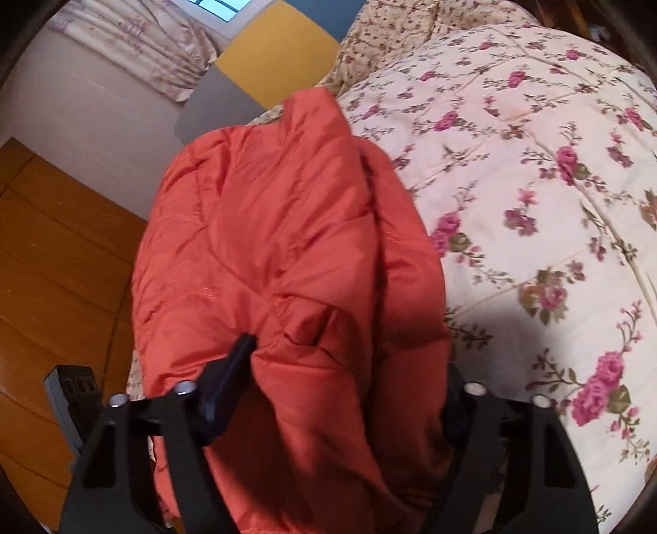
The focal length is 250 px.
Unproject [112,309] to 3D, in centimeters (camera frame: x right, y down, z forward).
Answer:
(-131.7, 20.8, 110.8)

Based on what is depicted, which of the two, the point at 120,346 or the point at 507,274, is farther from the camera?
the point at 120,346

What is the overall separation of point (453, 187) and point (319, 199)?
0.102 meters

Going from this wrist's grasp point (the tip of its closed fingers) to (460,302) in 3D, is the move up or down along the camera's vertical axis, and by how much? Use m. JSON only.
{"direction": "up", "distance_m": 0.022}

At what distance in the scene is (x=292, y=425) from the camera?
0.075 meters

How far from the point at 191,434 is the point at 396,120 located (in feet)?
0.978

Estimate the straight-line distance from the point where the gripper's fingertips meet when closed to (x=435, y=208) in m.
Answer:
0.113

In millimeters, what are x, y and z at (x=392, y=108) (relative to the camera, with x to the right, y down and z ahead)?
(75, -199, 245)

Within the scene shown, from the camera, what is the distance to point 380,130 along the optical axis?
0.800 feet

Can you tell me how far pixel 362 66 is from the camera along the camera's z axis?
643 mm

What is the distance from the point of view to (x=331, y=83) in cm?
65.0

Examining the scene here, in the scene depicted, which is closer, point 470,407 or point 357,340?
point 470,407

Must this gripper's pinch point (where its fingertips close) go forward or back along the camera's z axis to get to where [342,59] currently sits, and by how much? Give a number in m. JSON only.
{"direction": "forward", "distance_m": 0.480}

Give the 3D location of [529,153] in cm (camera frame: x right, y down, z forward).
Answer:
(13.6, -8.3, 11.6)

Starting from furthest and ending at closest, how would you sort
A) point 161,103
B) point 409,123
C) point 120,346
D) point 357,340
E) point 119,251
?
point 119,251
point 120,346
point 161,103
point 409,123
point 357,340

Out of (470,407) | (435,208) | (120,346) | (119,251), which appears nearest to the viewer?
(470,407)

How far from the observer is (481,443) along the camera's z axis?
4.7cm

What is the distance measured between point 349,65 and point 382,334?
89.9 centimetres

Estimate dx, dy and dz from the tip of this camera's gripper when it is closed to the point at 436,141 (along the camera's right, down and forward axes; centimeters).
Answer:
(9.2, -15.1, 5.2)

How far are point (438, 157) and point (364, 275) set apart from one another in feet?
0.465

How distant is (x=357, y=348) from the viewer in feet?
0.296

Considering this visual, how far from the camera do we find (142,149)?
3.601 ft

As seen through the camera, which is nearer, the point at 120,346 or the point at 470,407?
the point at 470,407

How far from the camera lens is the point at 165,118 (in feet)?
3.231

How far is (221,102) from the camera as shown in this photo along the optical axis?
2.539 ft

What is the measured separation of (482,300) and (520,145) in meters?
0.119

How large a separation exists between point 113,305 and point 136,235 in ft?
1.898
